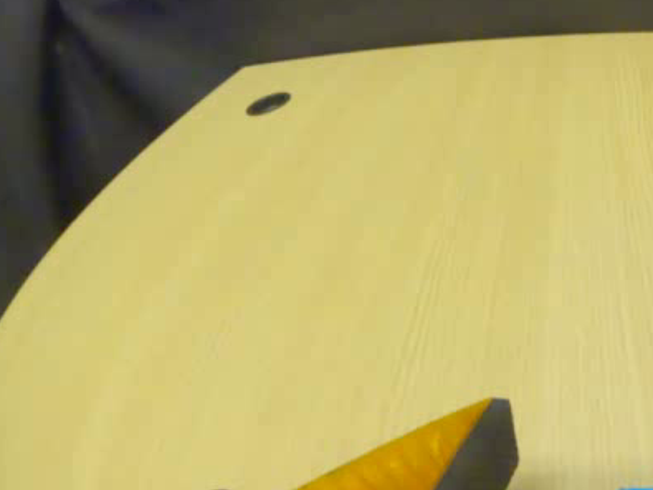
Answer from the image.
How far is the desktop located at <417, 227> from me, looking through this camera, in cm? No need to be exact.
37 cm
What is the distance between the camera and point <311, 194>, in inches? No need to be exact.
18 in
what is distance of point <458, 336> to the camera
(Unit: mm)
277 mm
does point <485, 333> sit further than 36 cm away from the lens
no
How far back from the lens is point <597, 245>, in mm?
287 mm
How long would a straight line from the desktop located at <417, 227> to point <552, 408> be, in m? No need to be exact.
0.18 m
